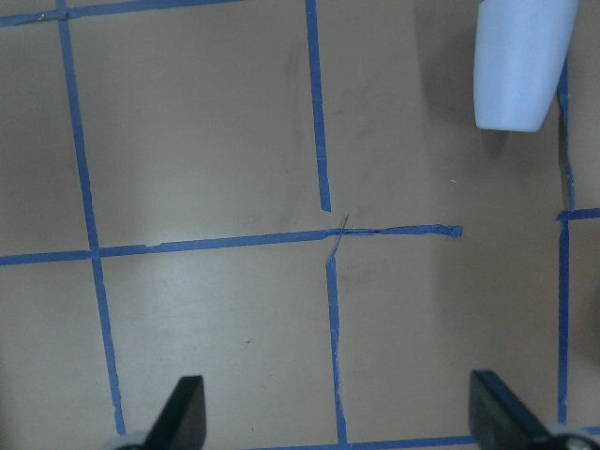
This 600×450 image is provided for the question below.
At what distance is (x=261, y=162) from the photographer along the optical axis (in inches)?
17.33

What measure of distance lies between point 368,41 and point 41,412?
52.8cm

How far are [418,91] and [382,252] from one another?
0.16 meters

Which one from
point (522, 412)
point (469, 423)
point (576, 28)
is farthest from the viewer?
point (576, 28)

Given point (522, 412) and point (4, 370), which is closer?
point (522, 412)

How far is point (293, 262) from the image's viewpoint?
0.45 metres

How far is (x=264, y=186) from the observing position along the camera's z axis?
1.454 ft

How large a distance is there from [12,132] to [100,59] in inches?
4.70

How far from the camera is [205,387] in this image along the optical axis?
47.4 cm

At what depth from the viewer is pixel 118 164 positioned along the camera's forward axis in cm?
44.4

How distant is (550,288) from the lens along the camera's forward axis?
44.8 cm

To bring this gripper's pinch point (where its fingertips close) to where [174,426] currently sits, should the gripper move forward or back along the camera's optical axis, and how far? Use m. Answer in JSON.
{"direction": "back", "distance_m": 0.046}

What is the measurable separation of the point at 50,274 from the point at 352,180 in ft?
1.10

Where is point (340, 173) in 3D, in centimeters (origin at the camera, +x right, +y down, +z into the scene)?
(4.0, -5.3, 43.9)

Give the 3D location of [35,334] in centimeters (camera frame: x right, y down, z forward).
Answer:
(-28.9, 11.7, 47.1)

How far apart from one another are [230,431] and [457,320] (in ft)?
0.90

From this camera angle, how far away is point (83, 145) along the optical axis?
0.44 metres

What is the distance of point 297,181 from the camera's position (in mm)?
442

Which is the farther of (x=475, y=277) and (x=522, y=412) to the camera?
(x=475, y=277)

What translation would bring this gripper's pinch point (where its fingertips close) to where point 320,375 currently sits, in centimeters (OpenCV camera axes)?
(0.8, 10.2, 30.7)

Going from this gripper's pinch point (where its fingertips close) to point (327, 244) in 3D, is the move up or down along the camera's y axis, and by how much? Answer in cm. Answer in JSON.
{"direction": "up", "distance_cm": 4.0}

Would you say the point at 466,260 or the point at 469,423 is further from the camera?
the point at 466,260

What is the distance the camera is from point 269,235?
1.475 feet

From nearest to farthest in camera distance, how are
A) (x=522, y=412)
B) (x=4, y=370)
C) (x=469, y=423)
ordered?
(x=522, y=412) < (x=469, y=423) < (x=4, y=370)

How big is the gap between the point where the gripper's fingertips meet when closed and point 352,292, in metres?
0.30

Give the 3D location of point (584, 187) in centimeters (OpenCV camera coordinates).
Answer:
(28.4, -4.0, 43.5)

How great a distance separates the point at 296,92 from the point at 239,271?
191mm
